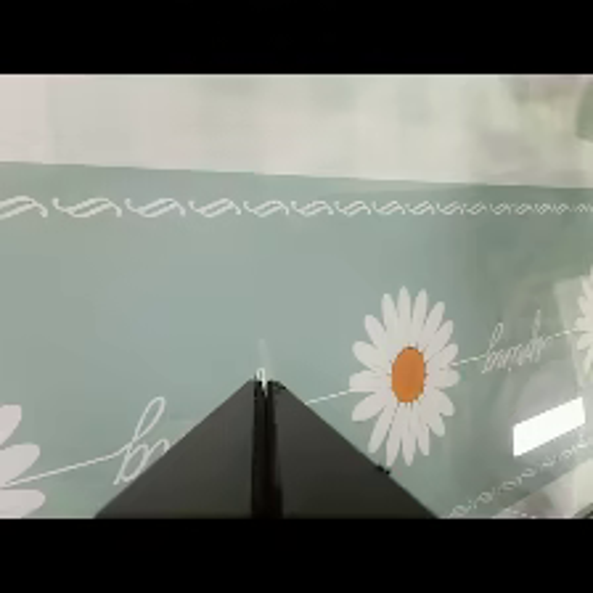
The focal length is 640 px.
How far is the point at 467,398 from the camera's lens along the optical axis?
0.487 metres

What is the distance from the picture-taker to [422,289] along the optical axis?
44.6 cm

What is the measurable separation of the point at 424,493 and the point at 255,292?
21.3cm

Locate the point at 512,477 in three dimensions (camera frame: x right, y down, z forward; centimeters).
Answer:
(19.9, 14.4, 53.6)

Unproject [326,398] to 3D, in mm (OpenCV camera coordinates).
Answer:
(31, 56, 387)

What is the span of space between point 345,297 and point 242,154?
0.367 ft

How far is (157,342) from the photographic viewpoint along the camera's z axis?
31.1cm

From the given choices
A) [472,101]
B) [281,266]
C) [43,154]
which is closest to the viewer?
[43,154]

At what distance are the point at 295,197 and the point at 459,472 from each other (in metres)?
0.257

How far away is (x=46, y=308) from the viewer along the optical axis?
0.275 meters

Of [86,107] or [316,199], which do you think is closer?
[86,107]

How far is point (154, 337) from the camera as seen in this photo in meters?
0.310

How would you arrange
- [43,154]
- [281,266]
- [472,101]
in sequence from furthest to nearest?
1. [472,101]
2. [281,266]
3. [43,154]

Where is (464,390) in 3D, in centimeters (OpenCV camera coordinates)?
(14.3, 6.4, 48.5)

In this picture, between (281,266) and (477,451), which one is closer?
(281,266)

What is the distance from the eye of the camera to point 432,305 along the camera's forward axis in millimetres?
454

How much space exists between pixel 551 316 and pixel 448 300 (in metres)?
0.160

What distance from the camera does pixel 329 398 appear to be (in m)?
0.389

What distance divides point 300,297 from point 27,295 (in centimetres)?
15.7

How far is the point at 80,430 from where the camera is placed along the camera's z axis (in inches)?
11.27

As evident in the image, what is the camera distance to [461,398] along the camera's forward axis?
1.582 feet

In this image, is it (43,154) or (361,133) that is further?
(361,133)

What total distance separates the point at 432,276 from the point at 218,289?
186 mm
